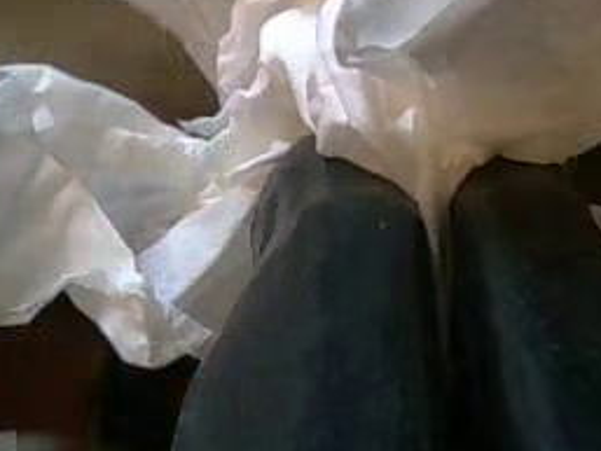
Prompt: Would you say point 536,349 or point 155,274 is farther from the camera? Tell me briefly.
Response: The more distant is point 155,274.

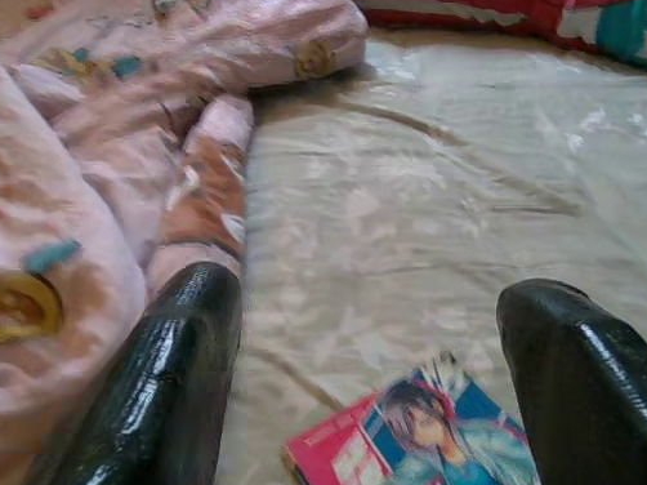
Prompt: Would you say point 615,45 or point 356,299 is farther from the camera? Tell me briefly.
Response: The more distant is point 615,45.

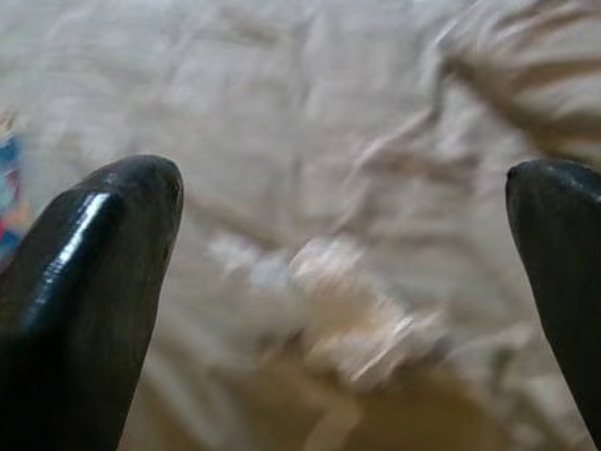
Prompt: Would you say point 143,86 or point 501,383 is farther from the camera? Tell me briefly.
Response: The more distant is point 143,86.

